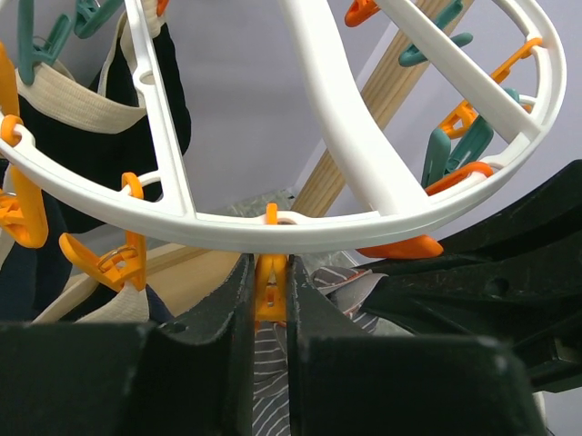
- Please report the distance between the lens and the spot at (337, 55).
Options: 7.0 centimeters | 14.9 centimeters
- 14.9 centimeters
- Let me know the depth of the orange clothespin located at (270, 302).
Options: 2.9 centimeters | 6.2 centimeters | 13.3 centimeters
- 13.3 centimeters
- What's the range from the camera to the spot at (150, 74)?
Options: 33.7 centimeters | 11.0 centimeters | 23.2 centimeters | 16.0 centimeters
- 16.0 centimeters
- Is the spot at (47, 391) out past 1.7 centimeters from the camera?
Options: No | Yes
- Yes
- Which is further into the scene, the spot at (398, 82) or the spot at (175, 198)?
Options: the spot at (398, 82) | the spot at (175, 198)
- the spot at (398, 82)
